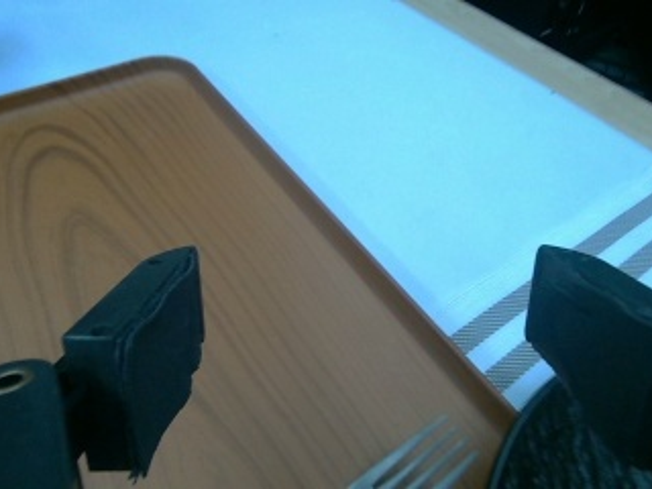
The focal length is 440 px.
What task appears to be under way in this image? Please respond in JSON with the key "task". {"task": "The gripper appears to be handling or arranging tableware on a table."}
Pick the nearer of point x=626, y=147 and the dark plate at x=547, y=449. The dark plate at x=547, y=449, I think.
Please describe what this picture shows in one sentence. The picture shows a brown wood-grain tray on a pale cloth with striped edging, with the tines of a utensil and part of a dark round object near the bottom, framed by two dark gripper fingers.
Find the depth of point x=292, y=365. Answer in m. Depth: 0.204 meters.
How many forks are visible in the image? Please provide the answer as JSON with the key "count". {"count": 1}
